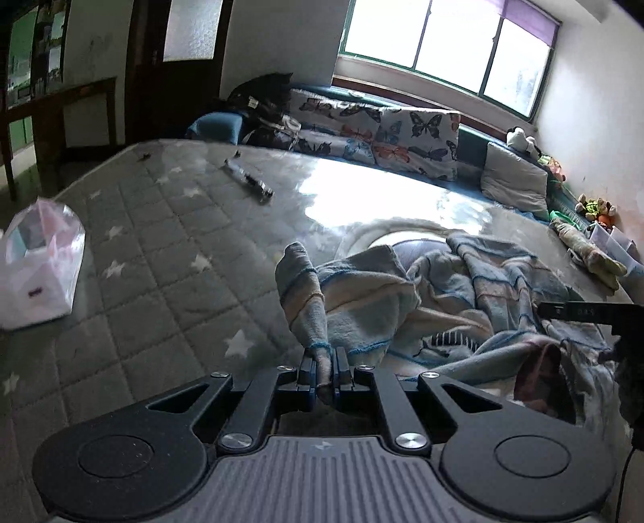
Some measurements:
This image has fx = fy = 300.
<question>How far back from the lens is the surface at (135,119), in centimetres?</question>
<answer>184.3 cm</answer>
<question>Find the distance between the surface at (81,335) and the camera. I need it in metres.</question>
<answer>0.169 m</answer>
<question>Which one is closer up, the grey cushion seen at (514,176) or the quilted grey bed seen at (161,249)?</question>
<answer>The quilted grey bed</answer>
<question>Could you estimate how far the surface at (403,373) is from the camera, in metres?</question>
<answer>0.187 m</answer>
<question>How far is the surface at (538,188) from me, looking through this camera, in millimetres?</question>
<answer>1714 mm</answer>
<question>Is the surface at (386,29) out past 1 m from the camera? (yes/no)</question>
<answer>Yes</answer>
